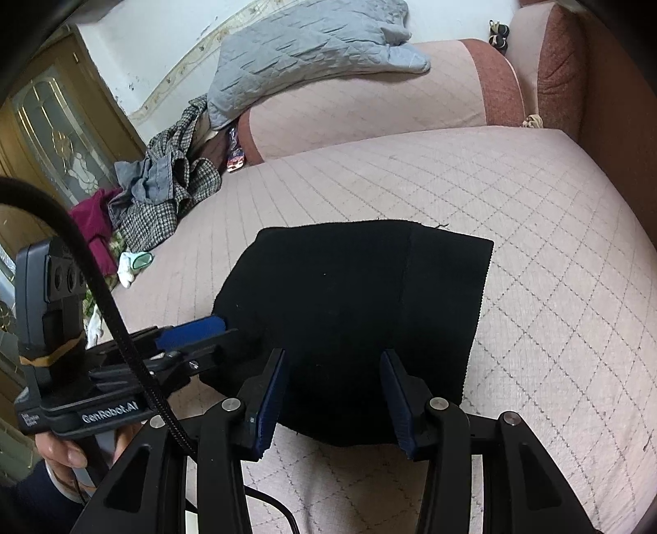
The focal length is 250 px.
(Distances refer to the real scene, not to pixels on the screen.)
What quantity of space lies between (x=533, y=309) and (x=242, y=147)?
2.778ft

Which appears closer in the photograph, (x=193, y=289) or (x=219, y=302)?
(x=219, y=302)

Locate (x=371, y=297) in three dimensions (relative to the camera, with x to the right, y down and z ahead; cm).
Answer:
(2.5, 0.5, 15.2)

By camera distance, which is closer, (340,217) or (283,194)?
(340,217)

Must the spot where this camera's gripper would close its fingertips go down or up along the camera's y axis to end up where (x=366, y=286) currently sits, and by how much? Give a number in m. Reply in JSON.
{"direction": "up", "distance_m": 0.038}

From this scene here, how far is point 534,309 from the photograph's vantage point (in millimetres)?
151

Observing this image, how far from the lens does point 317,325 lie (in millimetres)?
161

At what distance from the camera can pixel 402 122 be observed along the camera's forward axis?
1.537 ft

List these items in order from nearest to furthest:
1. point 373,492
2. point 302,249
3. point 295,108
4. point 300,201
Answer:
point 373,492 → point 302,249 → point 300,201 → point 295,108

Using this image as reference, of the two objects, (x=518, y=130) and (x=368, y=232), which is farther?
(x=518, y=130)

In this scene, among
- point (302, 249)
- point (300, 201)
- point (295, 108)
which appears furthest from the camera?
point (295, 108)

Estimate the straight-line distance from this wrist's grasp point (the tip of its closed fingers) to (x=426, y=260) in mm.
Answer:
78

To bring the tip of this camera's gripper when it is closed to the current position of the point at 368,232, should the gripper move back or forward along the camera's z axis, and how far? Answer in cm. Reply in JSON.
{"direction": "forward", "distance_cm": 3.7}

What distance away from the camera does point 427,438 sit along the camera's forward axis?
0.06 meters

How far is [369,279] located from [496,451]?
12.1 cm

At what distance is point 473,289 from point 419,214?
6.77 inches

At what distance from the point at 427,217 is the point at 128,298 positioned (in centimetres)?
61.0

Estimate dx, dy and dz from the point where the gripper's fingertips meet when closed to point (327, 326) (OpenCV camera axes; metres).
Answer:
(-0.002, -0.013, 0.028)

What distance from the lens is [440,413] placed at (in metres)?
0.07

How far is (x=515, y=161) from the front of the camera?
270mm

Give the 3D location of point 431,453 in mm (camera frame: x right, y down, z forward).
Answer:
(31, 50, 61)

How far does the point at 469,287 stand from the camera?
124mm

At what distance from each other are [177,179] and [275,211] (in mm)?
467

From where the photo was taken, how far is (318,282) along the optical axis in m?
0.18

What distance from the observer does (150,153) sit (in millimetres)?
616

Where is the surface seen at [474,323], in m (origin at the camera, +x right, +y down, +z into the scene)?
(0.077, 0.018, 0.118)

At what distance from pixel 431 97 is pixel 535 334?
1.723 feet
